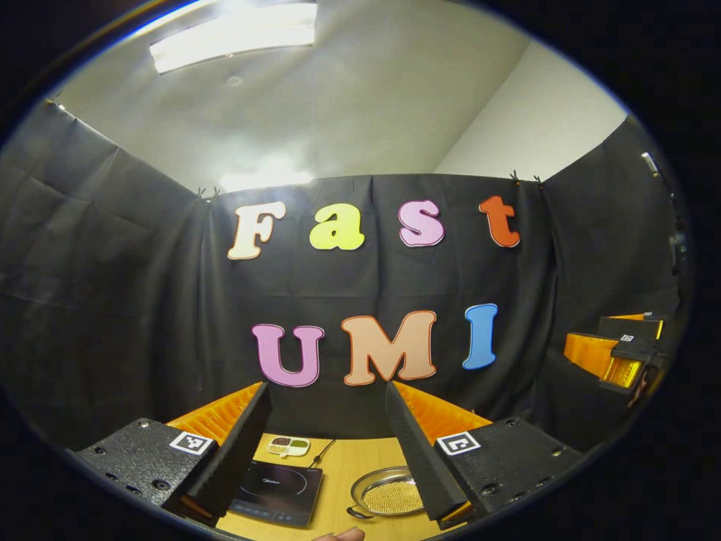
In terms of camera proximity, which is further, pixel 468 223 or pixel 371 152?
pixel 371 152

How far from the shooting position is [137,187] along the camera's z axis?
59.5 centimetres

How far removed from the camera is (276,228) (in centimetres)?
98.2

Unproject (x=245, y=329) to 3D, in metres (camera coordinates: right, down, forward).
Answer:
(-0.463, 0.276, 0.872)

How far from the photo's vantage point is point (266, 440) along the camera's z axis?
0.694 meters

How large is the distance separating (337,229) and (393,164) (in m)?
1.882

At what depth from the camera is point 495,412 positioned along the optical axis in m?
0.769

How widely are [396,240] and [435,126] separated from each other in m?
1.701

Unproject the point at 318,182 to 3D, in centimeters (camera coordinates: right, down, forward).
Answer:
(-18.8, -47.0, 104.0)

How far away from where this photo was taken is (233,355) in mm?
849

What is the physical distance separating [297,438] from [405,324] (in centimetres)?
70.9

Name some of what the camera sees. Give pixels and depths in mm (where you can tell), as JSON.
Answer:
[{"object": "black induction cooktop", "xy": [276, 492]}, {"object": "shallow steel pot", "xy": [386, 493]}, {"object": "small dish", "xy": [288, 446], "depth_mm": 662}]

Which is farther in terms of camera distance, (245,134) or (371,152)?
(371,152)

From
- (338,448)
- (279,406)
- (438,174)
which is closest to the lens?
(338,448)

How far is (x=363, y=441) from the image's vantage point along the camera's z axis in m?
0.759

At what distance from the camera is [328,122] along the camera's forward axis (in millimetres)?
1746

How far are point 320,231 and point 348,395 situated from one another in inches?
29.40

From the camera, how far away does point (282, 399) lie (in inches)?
31.53
